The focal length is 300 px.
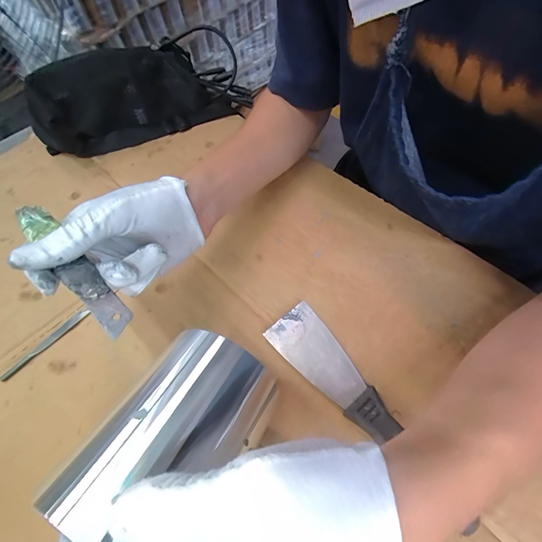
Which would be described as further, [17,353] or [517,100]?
[17,353]

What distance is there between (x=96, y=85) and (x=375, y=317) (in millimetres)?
447

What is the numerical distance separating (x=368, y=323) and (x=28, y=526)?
12.09 inches

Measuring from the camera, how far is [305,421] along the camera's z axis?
9.16 inches

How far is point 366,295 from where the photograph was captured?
0.29 meters

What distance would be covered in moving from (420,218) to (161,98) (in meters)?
0.39

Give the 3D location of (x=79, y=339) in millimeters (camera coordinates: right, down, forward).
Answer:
(-184, 66, 284)

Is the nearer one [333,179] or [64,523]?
[64,523]

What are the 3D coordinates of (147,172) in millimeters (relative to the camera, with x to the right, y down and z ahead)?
(-171, -137, 410)

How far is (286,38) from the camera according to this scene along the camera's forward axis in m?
0.29

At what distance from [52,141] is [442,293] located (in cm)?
52.1

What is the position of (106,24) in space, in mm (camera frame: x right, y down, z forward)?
(-636, -952, 1144)

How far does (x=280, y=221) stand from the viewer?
0.34m

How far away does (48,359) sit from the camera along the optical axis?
27.4cm

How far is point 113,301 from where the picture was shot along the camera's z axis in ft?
0.59

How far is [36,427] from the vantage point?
9.78 inches

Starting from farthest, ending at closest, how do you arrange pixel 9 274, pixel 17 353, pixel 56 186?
1. pixel 56 186
2. pixel 9 274
3. pixel 17 353

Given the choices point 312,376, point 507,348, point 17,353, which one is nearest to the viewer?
point 507,348

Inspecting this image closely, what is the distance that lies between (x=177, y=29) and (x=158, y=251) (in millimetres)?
1579

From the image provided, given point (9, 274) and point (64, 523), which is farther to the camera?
point (9, 274)

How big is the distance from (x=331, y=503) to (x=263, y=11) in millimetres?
2076

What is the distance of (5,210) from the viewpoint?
0.39 m

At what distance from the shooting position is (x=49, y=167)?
41.1 cm
